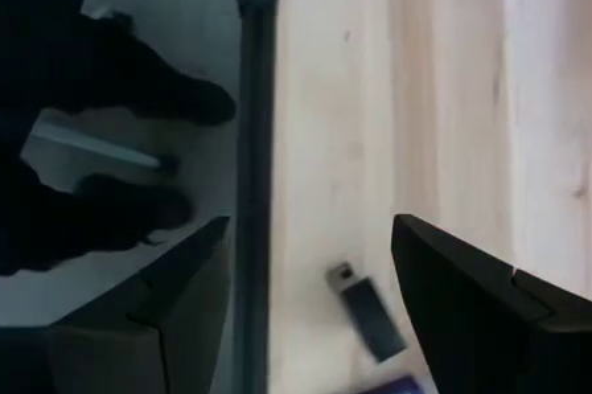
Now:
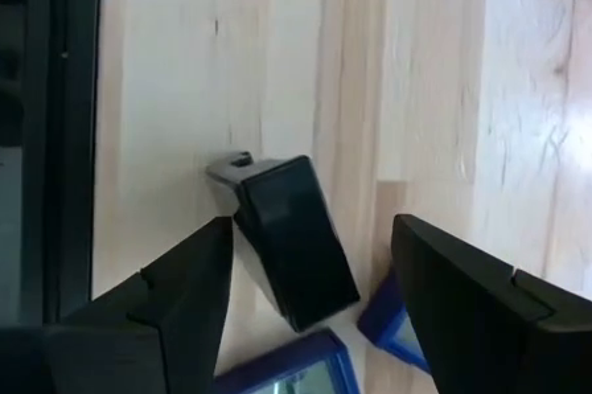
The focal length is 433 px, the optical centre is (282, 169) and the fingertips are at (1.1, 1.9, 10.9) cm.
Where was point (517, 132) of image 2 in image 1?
[546, 243]
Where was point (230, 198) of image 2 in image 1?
[339, 301]
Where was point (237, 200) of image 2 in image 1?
[341, 301]
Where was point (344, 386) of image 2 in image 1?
out of view
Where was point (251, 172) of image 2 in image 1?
[349, 283]
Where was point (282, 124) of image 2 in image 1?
[373, 252]
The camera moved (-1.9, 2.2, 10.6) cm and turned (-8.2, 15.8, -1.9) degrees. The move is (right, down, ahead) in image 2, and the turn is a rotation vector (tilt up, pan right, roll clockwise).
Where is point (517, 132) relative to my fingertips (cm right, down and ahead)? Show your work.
Same point in image 1: (546, 243)
Lens distortion: small
Corrected for the turn = (546, 243) rotated by (8.2, -15.8, 1.9) degrees = (399, 181)
Shift in x = 399 − 517 = -118 px
Pixels from centre = 399 − 282 = 117 px
Depth = (focal length × move right − pixels from centre × move ahead) ÷ shift = (433 × (-1.9) − 117 × 10.6) ÷ (-118) = (-822.7 − 1240.2) ÷ (-118) = -2062.9 ÷ (-118) = 17.5 cm
Right of the camera = (x − centre x) × depth ÷ focal length = (517 − 282) × 17.5 ÷ 433 = 9.5 cm
Down from the camera = (y − centre y) × depth ÷ focal length = (132 − 169) × 17.5 ÷ 433 = -1.5 cm
Offset = (right, down, depth) − fingertips = (9.5, -1.5, 17.5) − (1.1, 1.9, 10.9) = (8.4, -3.4, 6.6) cm
Between the fingers? no
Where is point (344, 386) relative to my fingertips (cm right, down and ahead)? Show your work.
Same point in image 1: out of view, so can't triangulate
Depth ≈ 14.9 cm
Right of the camera = (x − centre x) × depth ÷ focal length = (344 − 282) × 14.9 ÷ 433 = 2.1 cm
Down from the camera = (y − centre y) × depth ÷ focal length = (386 − 169) × 14.9 ÷ 433 = 7.5 cm
Offset = (right, down, depth) − fingertips = (2.1, 7.5, 14.9) − (1.1, 1.9, 10.9) = (1.0, 5.6, 4.0) cm
Between the fingers? no
